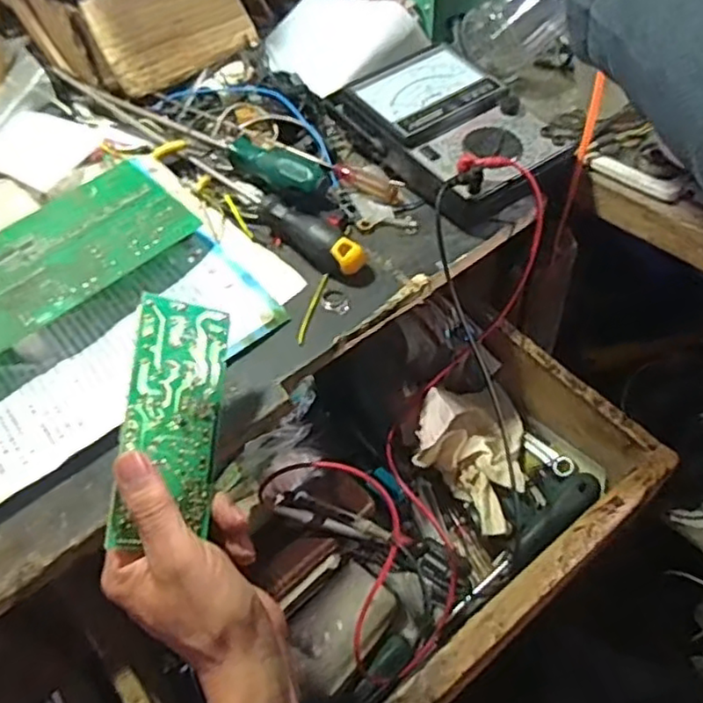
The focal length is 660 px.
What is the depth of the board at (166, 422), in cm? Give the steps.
Edges: (174, 300), (137, 550)
True span ≈ 14.4 cm
Span in pixels = √((174 − 137)² + (550 − 300)²) = 253 px
Distance = focal length × true span / span in pixels = 660 × 14.4 / 253 = 37.6 cm
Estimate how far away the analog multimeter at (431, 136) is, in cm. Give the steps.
Edges: (391, 66), (549, 191)
True span ≈ 16.7 cm
Span in pixels = √((549 − 391)² + (191 − 66)²) = 201 px
Distance = focal length × true span / span in pixels = 660 × 16.7 / 201 = 54.8 cm
